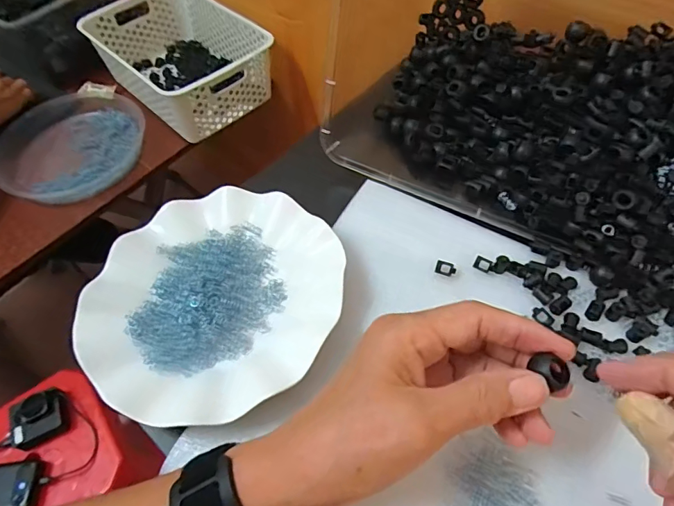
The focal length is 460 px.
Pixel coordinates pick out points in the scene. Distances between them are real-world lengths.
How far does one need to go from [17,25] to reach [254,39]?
1.313 ft

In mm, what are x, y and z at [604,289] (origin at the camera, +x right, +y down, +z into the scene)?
(188, 26, 326)

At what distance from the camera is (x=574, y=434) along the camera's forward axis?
0.280 m

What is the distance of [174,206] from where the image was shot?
37.3 cm

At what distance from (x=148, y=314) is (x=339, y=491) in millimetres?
195

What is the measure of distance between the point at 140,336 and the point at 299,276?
11.9 centimetres

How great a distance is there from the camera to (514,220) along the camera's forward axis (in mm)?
361

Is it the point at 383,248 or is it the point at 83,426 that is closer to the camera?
the point at 383,248

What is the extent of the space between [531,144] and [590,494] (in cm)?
24.1

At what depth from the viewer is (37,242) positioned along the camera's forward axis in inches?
26.40

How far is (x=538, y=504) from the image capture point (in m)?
0.257

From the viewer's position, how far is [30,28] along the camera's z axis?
772 mm

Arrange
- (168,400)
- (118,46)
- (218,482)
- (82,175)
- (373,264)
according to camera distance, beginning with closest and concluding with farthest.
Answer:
(218,482) < (168,400) < (373,264) < (82,175) < (118,46)

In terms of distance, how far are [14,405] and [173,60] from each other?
0.671 metres

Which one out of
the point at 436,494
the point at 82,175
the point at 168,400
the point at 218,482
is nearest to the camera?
the point at 218,482

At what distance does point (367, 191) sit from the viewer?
1.288 feet

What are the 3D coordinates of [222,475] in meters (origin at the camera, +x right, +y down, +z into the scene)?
(-0.053, 0.103, 0.215)

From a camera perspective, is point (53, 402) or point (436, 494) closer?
point (436, 494)

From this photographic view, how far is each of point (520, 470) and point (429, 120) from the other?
27.3 centimetres

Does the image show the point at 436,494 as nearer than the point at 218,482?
No

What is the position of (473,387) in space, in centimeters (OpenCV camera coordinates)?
(6.1, 6.0, 20.6)

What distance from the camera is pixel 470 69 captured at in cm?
40.7

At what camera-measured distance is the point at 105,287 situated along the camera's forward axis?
0.338m
